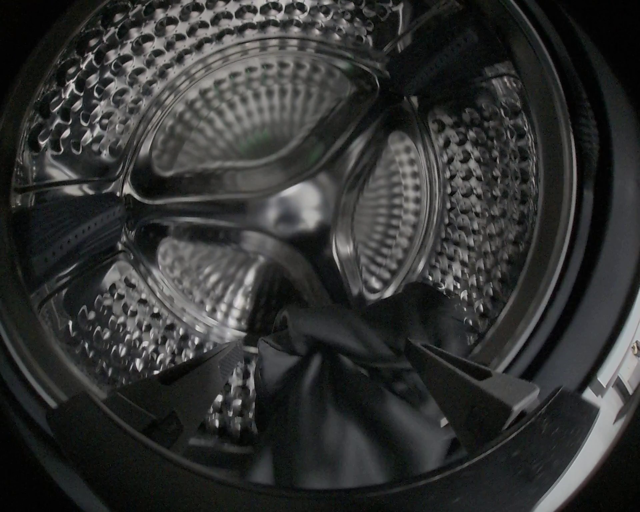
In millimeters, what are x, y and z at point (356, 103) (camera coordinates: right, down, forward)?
(50, -207, 186)

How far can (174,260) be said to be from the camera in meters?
0.199

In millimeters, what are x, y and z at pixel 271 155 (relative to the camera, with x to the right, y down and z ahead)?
(-56, -117, 183)

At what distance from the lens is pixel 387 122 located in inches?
8.31

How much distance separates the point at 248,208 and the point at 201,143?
108 millimetres

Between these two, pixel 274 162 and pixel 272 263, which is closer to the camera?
pixel 274 162

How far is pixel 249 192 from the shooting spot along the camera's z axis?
0.191 meters

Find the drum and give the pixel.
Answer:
(253, 114)

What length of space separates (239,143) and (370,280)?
267 millimetres

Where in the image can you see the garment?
(340,400)

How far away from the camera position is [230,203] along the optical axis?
193mm

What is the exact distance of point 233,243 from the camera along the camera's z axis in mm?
215

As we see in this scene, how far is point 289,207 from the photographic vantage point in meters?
0.204

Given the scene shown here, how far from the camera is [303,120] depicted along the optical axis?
0.605 feet

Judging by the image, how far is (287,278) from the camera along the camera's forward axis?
0.769 feet

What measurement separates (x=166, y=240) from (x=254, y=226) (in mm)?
136

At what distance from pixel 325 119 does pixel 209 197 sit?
0.570 ft

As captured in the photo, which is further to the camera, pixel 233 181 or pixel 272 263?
pixel 272 263
